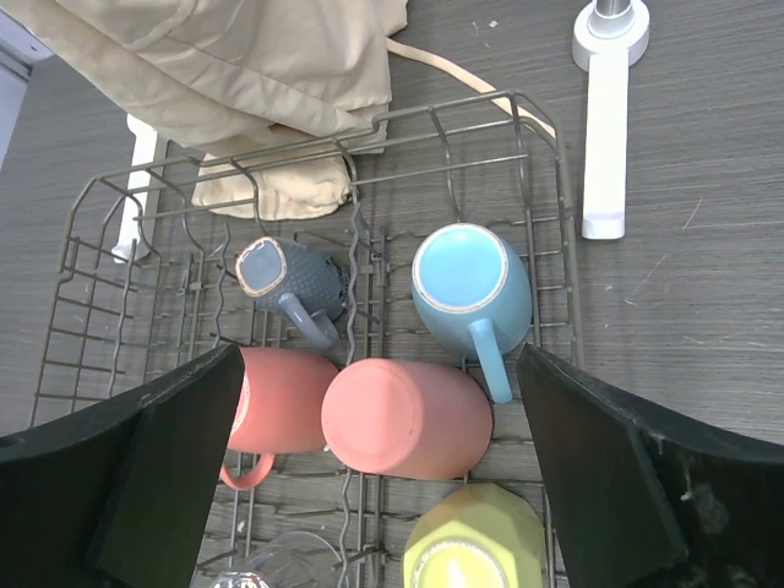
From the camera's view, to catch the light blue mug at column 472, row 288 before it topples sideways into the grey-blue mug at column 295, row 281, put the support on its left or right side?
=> left
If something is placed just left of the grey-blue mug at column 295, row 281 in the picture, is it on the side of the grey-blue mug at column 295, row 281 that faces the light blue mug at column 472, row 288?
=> no
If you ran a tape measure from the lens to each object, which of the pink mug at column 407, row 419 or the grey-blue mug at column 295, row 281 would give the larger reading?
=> the grey-blue mug
